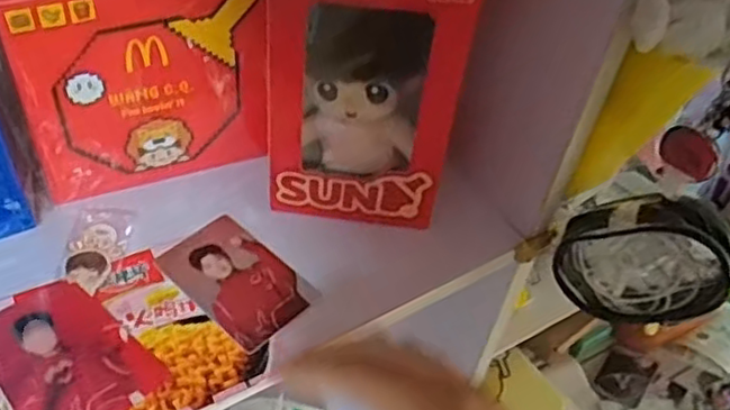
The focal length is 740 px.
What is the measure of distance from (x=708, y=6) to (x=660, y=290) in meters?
0.18

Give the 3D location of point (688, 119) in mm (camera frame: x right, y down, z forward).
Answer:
(160, -42, 388)

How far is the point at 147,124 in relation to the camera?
0.45 metres

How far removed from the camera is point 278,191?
464 millimetres

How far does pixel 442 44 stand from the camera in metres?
0.38

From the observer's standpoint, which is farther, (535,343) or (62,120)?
(535,343)

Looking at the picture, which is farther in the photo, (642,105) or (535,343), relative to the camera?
(535,343)

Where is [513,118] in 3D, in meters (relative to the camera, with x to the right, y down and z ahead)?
(0.088, -0.051, 0.455)

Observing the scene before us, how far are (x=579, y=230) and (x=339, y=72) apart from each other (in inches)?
8.33

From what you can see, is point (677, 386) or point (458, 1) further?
point (677, 386)

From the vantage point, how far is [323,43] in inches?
21.37

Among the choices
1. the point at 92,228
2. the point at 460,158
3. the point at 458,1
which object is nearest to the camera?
the point at 458,1

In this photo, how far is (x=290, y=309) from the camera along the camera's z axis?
42.8cm

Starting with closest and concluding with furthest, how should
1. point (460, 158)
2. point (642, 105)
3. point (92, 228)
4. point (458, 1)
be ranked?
point (458, 1) → point (642, 105) → point (92, 228) → point (460, 158)

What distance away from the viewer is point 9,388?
371 millimetres

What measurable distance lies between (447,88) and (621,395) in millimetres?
616

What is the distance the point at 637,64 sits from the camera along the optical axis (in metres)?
0.39

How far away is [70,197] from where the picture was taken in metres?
0.46

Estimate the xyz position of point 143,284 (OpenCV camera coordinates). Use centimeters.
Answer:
(-13.3, 4.8, 43.0)

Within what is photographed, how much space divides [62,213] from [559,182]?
308mm

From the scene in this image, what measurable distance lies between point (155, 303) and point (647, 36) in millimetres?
290

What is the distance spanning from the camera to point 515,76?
1.452 ft

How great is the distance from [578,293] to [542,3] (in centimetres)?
18.4
